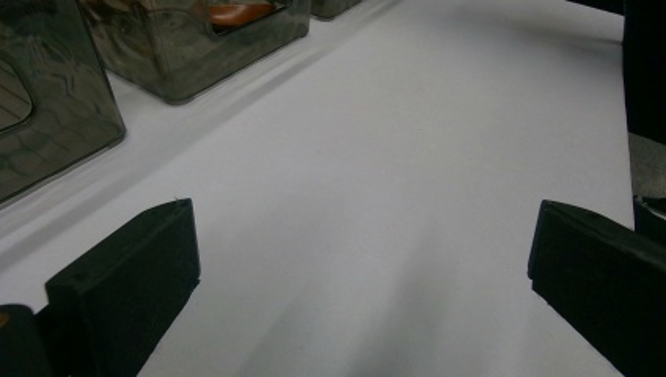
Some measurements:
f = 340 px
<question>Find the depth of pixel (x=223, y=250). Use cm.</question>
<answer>15.0</answer>
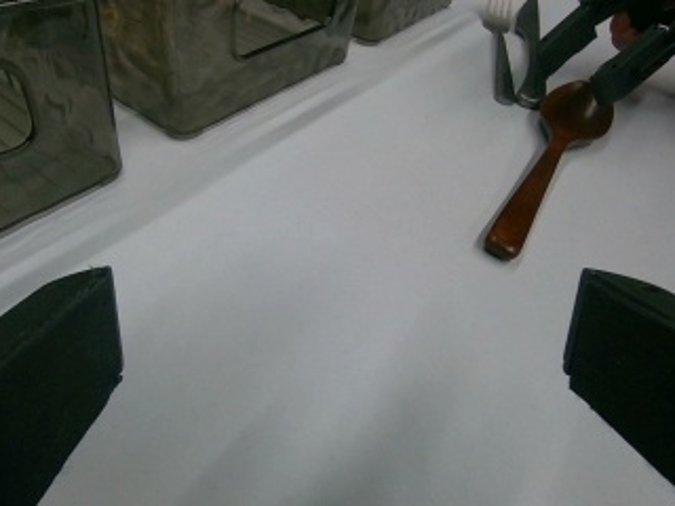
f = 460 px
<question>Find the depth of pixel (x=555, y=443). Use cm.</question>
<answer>15.2</answer>
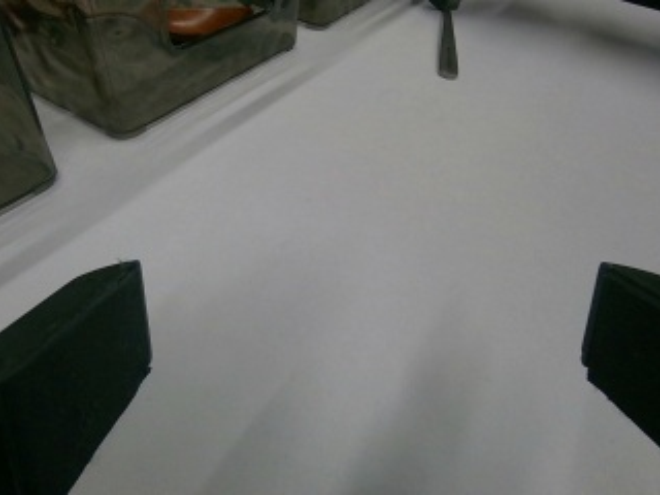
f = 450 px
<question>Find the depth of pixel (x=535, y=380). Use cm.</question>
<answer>15.5</answer>
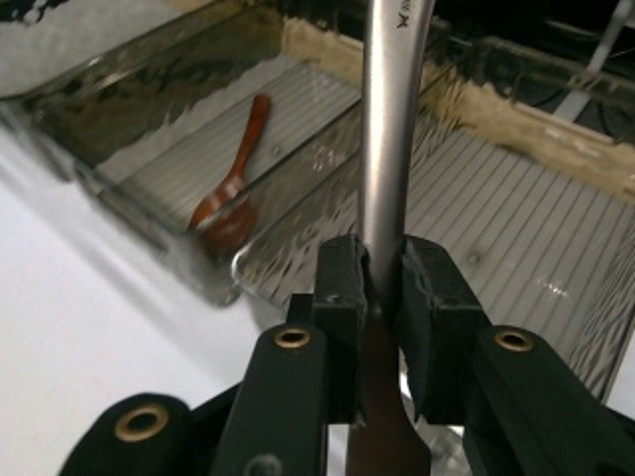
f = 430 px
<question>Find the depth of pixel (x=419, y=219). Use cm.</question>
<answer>30.2</answer>
